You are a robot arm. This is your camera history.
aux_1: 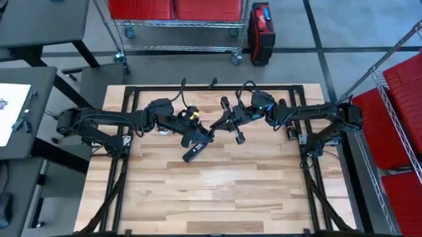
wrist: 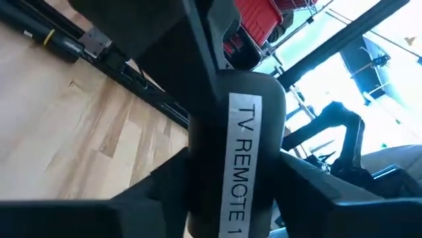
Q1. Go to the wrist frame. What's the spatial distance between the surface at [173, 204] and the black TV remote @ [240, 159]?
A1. approx. 0.030 meters

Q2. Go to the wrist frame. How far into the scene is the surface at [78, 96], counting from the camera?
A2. approx. 0.420 meters

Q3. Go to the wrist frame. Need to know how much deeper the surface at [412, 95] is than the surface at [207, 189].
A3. approx. 3.344 meters

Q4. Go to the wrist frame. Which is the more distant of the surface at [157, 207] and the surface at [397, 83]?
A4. the surface at [397, 83]

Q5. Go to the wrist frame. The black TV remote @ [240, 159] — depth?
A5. approx. 0.083 meters

